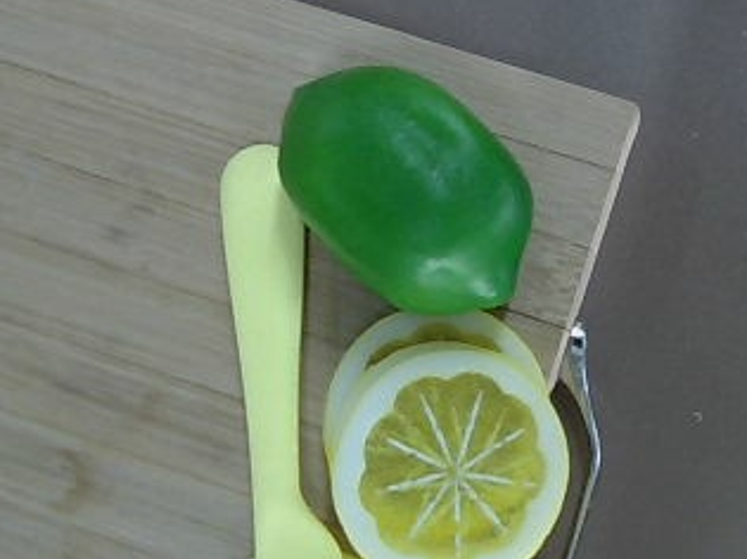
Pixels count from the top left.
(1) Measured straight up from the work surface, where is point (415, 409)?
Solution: 3.2 centimetres
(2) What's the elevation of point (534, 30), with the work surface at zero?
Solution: 0.0 centimetres
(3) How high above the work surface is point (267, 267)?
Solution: 2.3 centimetres
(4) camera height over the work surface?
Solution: 30.4 centimetres
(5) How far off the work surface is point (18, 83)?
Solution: 1.5 centimetres
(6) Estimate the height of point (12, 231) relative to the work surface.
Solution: 1.6 centimetres
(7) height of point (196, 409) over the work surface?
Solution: 1.6 centimetres
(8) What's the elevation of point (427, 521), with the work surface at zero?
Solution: 3.3 centimetres
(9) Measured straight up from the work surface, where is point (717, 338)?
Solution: 0.0 centimetres
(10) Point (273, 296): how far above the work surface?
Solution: 2.3 centimetres
